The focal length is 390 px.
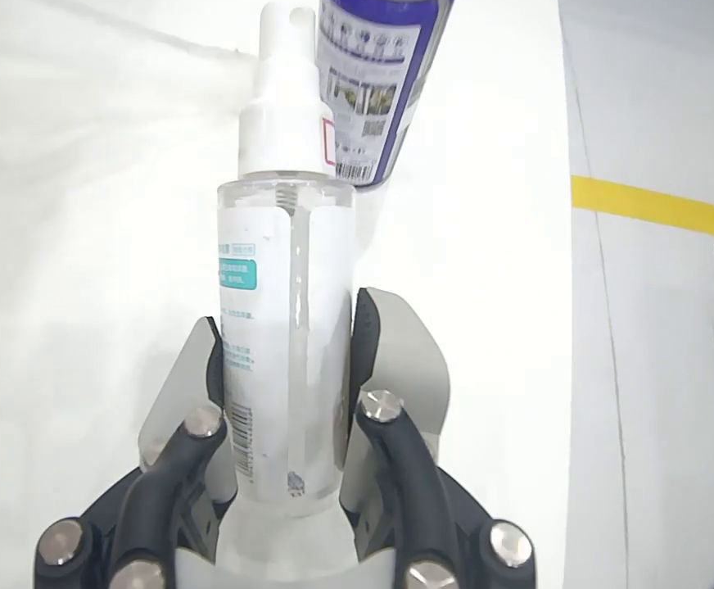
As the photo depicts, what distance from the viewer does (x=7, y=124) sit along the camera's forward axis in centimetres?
18.5

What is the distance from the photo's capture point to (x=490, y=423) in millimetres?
168

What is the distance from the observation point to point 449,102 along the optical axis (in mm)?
229

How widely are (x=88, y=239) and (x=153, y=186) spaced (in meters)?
0.04

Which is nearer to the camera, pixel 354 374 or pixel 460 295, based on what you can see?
pixel 354 374

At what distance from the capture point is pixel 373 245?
188 millimetres

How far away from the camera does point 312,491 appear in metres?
0.10

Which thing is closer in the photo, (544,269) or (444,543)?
(444,543)

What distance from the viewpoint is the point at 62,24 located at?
216 mm

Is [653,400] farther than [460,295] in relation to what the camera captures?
Yes

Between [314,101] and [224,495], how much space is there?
0.10m

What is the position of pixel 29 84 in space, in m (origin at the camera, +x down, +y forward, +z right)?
(-0.117, 0.196, -0.182)

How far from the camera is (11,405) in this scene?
14.1 centimetres

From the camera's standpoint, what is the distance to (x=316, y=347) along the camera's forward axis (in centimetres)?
9.9

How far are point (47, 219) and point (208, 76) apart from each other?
0.12 m

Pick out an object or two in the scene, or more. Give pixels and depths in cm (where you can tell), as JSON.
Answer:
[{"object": "blue-and-white spray can", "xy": [379, 34], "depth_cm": 12.3}, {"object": "clear pump bottle", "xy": [282, 296]}]

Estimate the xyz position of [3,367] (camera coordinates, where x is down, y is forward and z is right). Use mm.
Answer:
(31, 145, -146)

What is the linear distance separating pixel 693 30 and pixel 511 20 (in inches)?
70.17
